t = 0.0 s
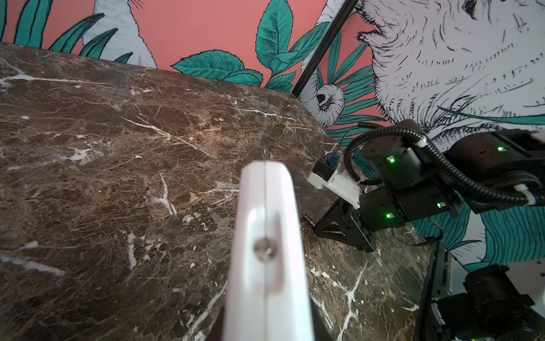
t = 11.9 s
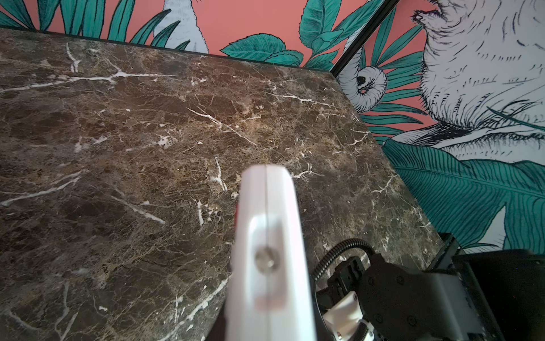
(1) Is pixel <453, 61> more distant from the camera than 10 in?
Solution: Yes.
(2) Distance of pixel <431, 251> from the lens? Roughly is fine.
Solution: 22 in.
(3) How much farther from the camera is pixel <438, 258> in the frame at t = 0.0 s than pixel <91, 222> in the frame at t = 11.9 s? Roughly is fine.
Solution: 11 in.
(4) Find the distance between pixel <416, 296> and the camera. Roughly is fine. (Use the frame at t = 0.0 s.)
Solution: 16 in.
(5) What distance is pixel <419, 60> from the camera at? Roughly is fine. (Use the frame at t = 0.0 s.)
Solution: 23 in.
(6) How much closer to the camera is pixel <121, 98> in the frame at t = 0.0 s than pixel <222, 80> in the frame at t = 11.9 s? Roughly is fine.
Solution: 6 in.
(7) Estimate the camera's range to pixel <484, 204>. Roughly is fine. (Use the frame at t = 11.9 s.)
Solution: 23 in.
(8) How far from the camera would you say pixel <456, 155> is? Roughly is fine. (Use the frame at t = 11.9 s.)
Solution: 24 in.
